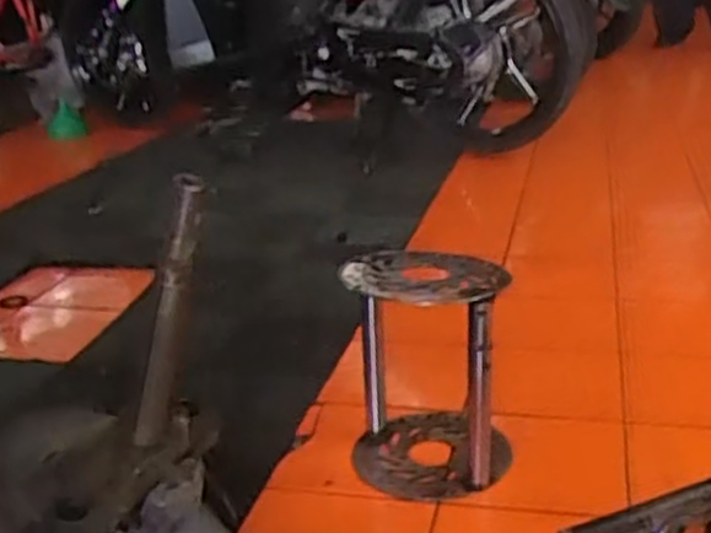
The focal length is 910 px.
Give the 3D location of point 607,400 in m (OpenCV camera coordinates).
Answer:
(0.378, 0.202, 1.351)

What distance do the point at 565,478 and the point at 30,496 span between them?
22.39 inches

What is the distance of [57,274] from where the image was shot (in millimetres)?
1733

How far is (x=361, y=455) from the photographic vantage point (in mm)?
1087

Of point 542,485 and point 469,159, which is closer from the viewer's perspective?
point 542,485

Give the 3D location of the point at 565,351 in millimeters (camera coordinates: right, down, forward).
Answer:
(315, 128, 1351)

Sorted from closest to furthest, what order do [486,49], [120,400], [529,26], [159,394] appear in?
[159,394] → [120,400] → [486,49] → [529,26]

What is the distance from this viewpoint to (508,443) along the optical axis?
3.652 ft

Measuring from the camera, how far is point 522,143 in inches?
110.84

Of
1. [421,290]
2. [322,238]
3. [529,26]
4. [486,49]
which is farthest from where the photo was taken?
[529,26]

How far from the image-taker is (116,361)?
1355 mm

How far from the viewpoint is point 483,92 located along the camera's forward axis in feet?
8.368

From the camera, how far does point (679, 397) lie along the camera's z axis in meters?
1.343

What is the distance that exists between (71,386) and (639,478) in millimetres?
794

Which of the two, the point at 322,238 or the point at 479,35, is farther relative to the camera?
the point at 479,35

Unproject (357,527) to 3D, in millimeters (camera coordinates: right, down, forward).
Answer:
(3, 277, 963)

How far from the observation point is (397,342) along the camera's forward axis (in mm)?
1372

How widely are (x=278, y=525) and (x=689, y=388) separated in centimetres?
70.3

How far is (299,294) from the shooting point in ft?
5.169

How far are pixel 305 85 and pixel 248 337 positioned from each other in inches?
52.52

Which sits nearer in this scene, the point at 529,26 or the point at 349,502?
the point at 349,502

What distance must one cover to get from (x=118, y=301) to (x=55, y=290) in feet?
0.522

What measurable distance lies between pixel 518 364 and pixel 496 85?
4.784ft
